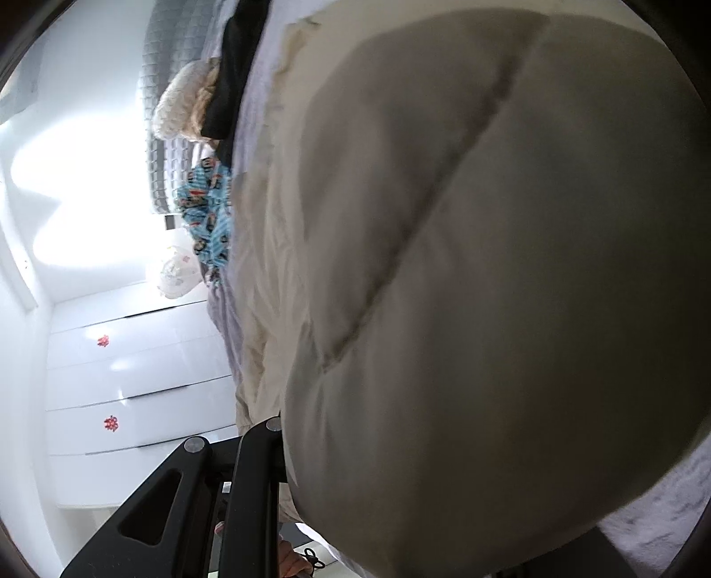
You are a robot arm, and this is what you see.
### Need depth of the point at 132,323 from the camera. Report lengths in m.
Roughly 1.667 metres from the viewpoint.

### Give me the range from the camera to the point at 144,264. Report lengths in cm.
Looks like 183.0 centimetres.

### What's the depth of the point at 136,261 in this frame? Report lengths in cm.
Looks like 176.5 centimetres.

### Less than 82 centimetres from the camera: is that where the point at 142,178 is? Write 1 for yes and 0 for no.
0

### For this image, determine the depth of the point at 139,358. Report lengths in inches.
Its depth is about 61.2 inches.

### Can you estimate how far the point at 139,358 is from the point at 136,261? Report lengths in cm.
It's about 81.6 centimetres.

